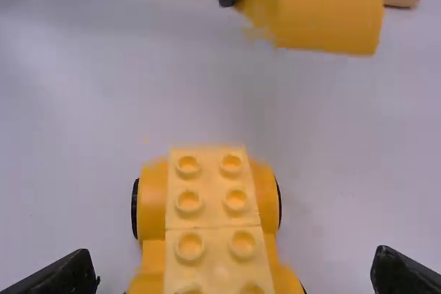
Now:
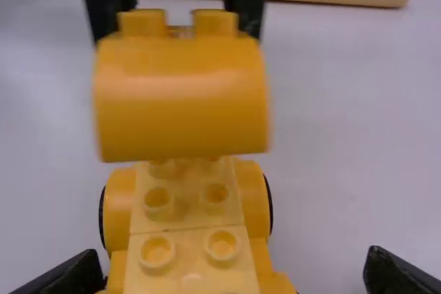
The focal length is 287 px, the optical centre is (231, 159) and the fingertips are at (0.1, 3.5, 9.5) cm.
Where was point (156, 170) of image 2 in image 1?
[186, 174]
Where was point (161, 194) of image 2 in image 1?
[191, 196]
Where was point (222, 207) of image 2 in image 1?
[242, 210]
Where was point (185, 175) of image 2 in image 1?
[211, 179]
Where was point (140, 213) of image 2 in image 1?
[173, 211]
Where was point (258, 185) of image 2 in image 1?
[270, 187]
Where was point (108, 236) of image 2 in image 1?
[140, 227]
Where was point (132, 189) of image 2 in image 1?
[165, 188]
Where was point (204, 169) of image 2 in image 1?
[226, 175]
